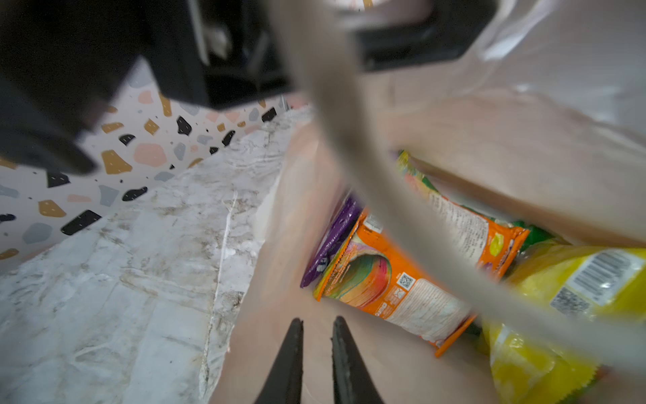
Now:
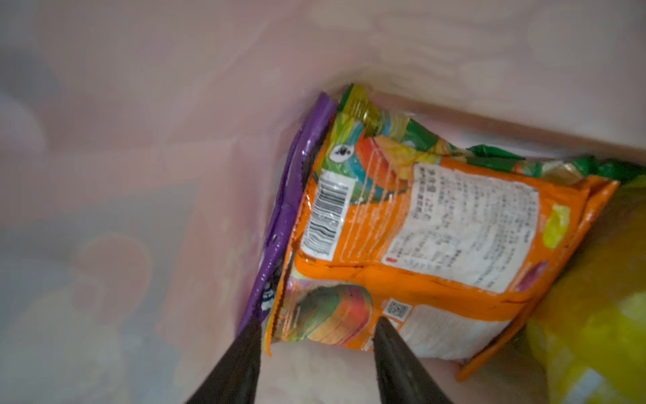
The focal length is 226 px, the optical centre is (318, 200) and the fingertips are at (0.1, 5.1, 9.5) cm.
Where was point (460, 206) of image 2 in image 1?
[449, 217]
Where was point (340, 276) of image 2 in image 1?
[379, 247]
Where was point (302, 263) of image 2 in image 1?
[363, 232]
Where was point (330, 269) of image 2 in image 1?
[378, 239]
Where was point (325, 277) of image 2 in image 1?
[372, 245]
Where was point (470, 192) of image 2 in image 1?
[455, 213]
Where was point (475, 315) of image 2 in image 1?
[451, 291]
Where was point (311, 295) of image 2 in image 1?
[358, 259]
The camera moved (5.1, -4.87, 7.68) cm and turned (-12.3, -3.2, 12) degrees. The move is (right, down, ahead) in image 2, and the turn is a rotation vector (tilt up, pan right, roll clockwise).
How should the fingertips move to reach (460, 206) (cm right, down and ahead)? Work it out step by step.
In image 1: (449, 217)
Lens distortion: small
Corrected for the turn = (449, 217) rotated by (12.3, 3.2, -12) degrees = (465, 138)
Parallax in y = 138 − 206 = -68 px
Pixels from centre = 138 − 200 = -62 px
Depth = (focal length × move down − pixels from centre × move ahead) ÷ parallax = (226 × (-4.87) − (-62) × 7.68) ÷ (-68) = (-1100.62 − (-476.16)) ÷ (-68) = -624.46 ÷ (-68) = 9.2 cm
Right of the camera = (x − centre x) × depth ÷ focal length = (460 − 318) × 9.2 ÷ 226 = 5.8 cm
Down from the camera = (y − centre y) × depth ÷ focal length = (206 − 200) × 9.2 ÷ 226 = 0.2 cm
From the fingertips = (right, down, depth) − fingertips = (5.8, 0.2, 9.2) − (0.1, 5.1, 9.5) = (5.7, -4.9, -0.3) cm
If I closed now, would that point be between the fingertips? no
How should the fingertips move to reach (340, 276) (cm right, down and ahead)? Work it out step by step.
In image 1: (379, 247)
Lens distortion: small
Corrected for the turn = (379, 247) rotated by (12.3, 3.2, -12) degrees = (395, 184)
Parallax in y = 184 − 276 = -92 px
Pixels from centre = 184 − 200 = -16 px
Depth = (focal length × move down − pixels from centre × move ahead) ÷ parallax = (226 × (-4.87) − (-16) × 7.68) ÷ (-92) = (-1100.62 − (-122.88)) ÷ (-92) = -977.74 ÷ (-92) = 10.6 cm
Right of the camera ≈ 1.0 cm
Down from the camera ≈ 3.3 cm
From the fingertips = (right, down, depth) − fingertips = (1.0, 3.3, 10.6) − (0.1, 5.1, 9.5) = (0.9, -1.8, 1.1) cm
If I closed now, would that point be between the fingertips? no
